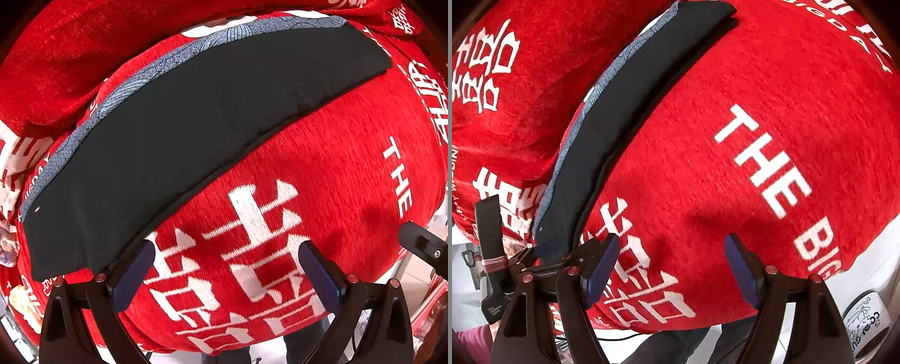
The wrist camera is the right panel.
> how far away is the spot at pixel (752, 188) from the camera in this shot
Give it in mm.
It's roughly 137mm from the lens.
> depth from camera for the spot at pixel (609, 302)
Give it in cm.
Estimated at 26.4cm.
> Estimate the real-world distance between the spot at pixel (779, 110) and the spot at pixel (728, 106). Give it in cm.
Estimated: 4.9cm.
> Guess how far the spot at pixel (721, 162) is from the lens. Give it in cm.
Somewhere near 15.1cm.
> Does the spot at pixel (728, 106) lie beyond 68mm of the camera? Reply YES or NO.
YES
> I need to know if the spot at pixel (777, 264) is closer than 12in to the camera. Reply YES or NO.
YES
